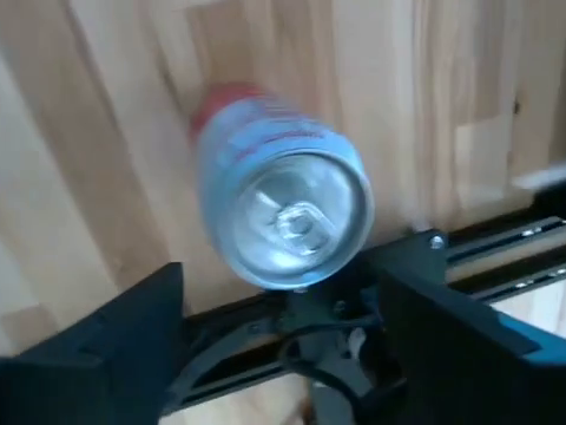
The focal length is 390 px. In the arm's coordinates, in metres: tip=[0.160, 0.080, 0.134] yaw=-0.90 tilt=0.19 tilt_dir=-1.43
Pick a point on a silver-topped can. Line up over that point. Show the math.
Silver-topped can: at (284, 218)
Where the gripper would land: (269, 229)
Offset right in the picture ≈ 0.005 m
Offset up in the picture ≈ 0.003 m
Picture right, in the arm's axes = (cos(yaw), sin(yaw)) = (cos(-0.90), sin(-0.90)) = (0.622, -0.783)
Picture up, in the arm's axes = (-sin(yaw), cos(yaw)) = (0.783, 0.622)
Move = offset right · picture right + offset up · picture up = 0.005 · (0.622, -0.783) + 0.003 · (0.783, 0.622) = (0.005, -0.002) m
Goal = tip + move = (0.160, 0.080) + (0.005, -0.002) = (0.165, 0.078) m
Length of the move = √(0.005² + (-0.002)²) = 0.005 m
Already lined up (within 0.02 m)? 0.005 < 0.02, so yes
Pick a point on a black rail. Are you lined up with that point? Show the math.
Black rail: at (530, 230)
Where the gripper would land: (269, 229)
Offset right in the picture ≈ 0.239 m
Offset up in the picture ≈ -0.082 m
Picture right, in the arm's axes = (cos(yaw), sin(yaw)) = (cos(-0.90), sin(-0.90)) = (0.622, -0.783)
Picture up, in the arm's axes = (-sin(yaw), cos(yaw)) = (0.783, 0.622)
Move = offset right · picture right + offset up · picture up = 0.239 · (0.622, -0.783) + (-0.082) · (0.783, 0.622) = (0.084, -0.238) m
Goal = tip + move = (0.160, 0.080) + (0.084, -0.238) = (0.244, -0.158) m
Length of the move = √(0.084² + (-0.238)²) = 0.252 m
Lined up (within 0.02 m)? 0.252 ≥ 0.02, so no
